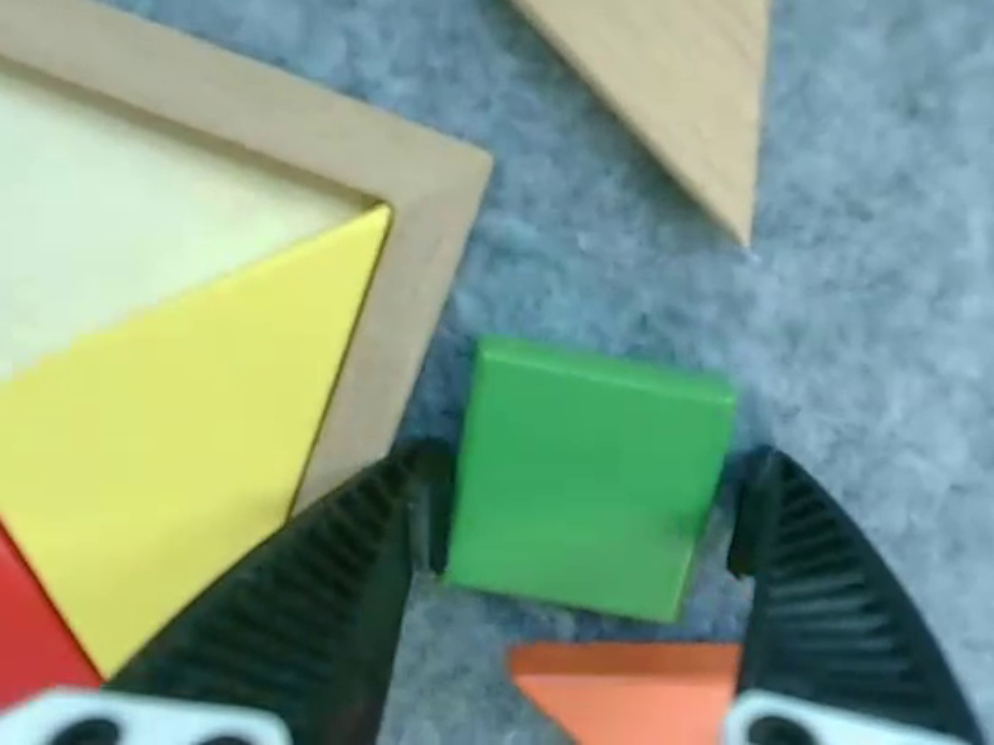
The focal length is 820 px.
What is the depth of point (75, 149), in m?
0.107
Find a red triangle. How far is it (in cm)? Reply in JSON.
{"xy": [609, 691], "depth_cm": 11.6}
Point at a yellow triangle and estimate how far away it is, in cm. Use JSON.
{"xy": [140, 455], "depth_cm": 10.9}
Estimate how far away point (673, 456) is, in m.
0.107
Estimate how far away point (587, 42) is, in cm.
9.5
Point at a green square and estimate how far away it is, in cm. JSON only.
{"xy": [593, 455], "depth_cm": 10.8}
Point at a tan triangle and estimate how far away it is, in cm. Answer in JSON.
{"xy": [665, 35], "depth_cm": 9.5}
